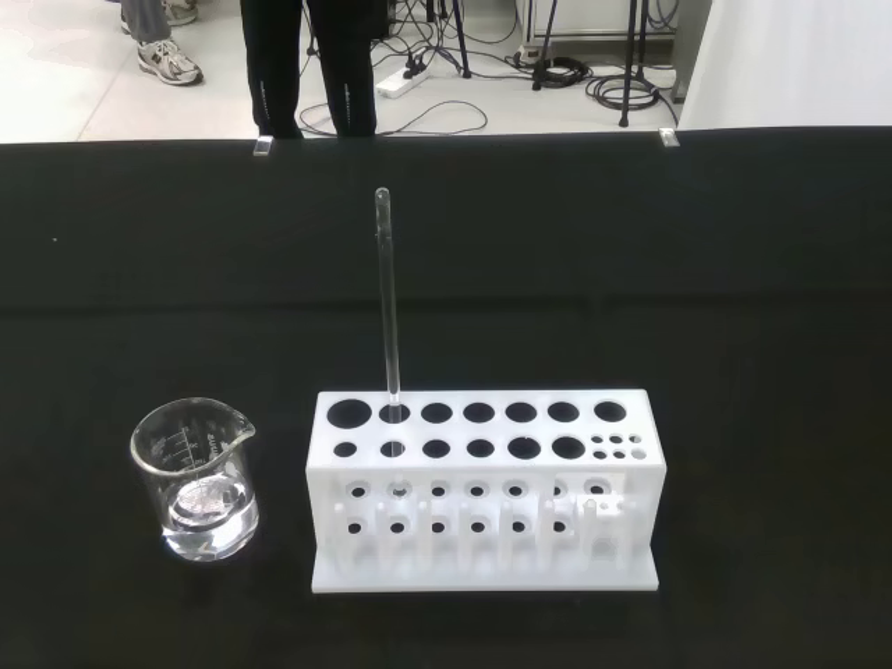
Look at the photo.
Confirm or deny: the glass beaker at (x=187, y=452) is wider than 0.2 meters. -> No
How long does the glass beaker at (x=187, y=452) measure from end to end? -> 0.111 meters end to end.
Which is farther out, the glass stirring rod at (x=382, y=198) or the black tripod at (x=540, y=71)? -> The black tripod lies farther out.
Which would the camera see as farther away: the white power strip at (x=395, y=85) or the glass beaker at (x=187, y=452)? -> It's the white power strip.
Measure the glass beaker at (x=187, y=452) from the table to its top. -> I'd say 0.097 meters.
